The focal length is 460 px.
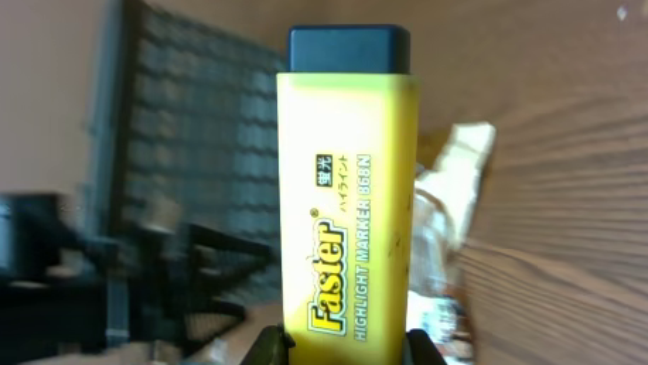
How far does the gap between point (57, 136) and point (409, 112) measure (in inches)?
37.83

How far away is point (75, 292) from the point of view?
1.141 ft

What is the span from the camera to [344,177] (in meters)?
0.077

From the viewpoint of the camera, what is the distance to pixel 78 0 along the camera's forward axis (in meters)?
0.877

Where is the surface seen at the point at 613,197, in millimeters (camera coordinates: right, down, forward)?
(194, 10, 294)

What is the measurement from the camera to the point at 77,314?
1.127 feet

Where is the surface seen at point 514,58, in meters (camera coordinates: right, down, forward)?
(0.160, -0.104, 0.376)

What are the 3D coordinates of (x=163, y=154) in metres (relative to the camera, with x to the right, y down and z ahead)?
(-0.182, -0.031, 0.534)

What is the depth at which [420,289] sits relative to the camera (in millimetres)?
408

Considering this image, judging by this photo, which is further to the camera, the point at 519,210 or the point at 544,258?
the point at 519,210

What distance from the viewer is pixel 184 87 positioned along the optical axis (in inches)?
21.50

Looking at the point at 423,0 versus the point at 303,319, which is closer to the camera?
the point at 303,319

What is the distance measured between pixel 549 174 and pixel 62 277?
37.0 centimetres

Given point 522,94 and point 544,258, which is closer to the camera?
point 544,258

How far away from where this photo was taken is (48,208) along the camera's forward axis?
346 mm

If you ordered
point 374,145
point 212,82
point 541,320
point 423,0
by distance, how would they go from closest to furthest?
1. point 374,145
2. point 541,320
3. point 423,0
4. point 212,82

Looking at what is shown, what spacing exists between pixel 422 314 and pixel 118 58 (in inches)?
15.68

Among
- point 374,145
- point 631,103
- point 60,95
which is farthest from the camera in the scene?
point 60,95

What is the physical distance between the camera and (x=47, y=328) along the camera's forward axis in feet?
1.095

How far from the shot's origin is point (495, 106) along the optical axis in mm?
388

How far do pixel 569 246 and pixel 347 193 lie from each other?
0.299m

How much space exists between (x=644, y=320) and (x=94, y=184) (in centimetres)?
48.6

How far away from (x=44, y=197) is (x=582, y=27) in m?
0.412
